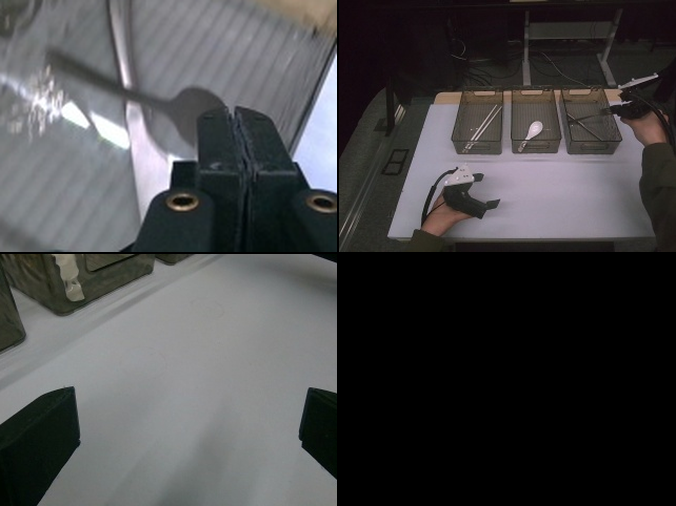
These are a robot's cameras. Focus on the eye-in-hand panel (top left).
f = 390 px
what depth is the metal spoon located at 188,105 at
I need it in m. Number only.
0.249
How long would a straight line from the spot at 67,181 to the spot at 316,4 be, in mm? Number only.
202
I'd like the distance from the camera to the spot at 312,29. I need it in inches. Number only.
11.0
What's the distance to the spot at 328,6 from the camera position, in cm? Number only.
26.2
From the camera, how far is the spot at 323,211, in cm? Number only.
6.8
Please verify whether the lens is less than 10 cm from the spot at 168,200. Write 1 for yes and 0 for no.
1
